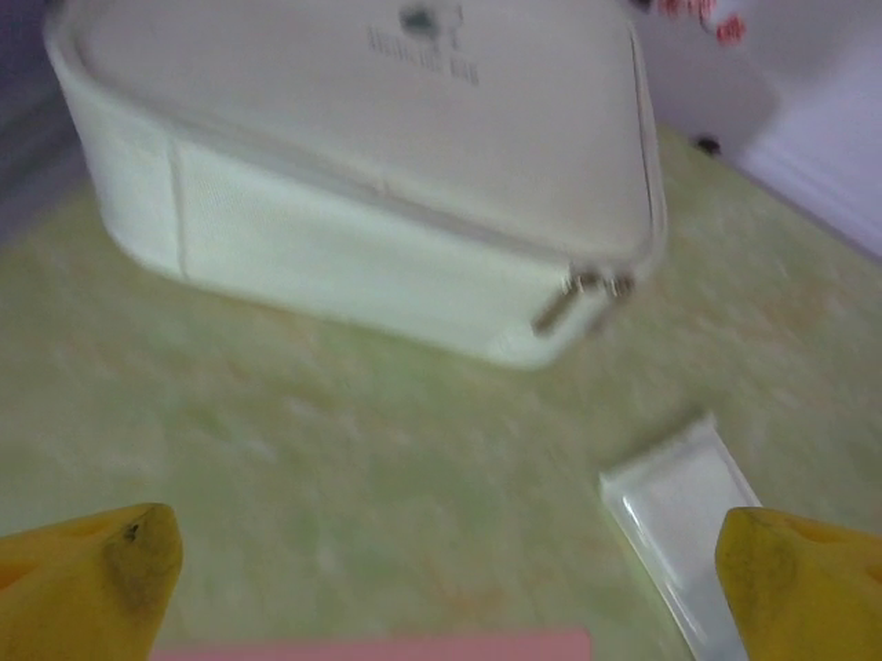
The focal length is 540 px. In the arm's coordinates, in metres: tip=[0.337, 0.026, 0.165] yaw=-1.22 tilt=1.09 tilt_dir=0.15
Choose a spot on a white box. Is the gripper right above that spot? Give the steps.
White box: pixel (430, 171)
Where the gripper would land: (314, 584)
Error right in the picture ≈ 0.010 m
Error up in the picture ≈ 0.136 m
Picture right, in the arm's axes = (cos(yaw), sin(yaw)) = (cos(-1.22), sin(-1.22)) = (0.344, -0.939)
Picture up, in the arm's axes = (-sin(yaw), cos(yaw)) = (0.939, 0.344)
Move = error right · picture right + error up · picture up = 0.010 · (0.344, -0.939) + 0.136 · (0.939, 0.344) = (0.131, 0.037) m
Target = tip + move = (0.337, 0.026) + (0.131, 0.037) = (0.468, 0.063) m
Length of the move = √(0.131² + 0.037²) = 0.136 m
Lined up (within 0.02 m)? 0.136 ≥ 0.02, so no
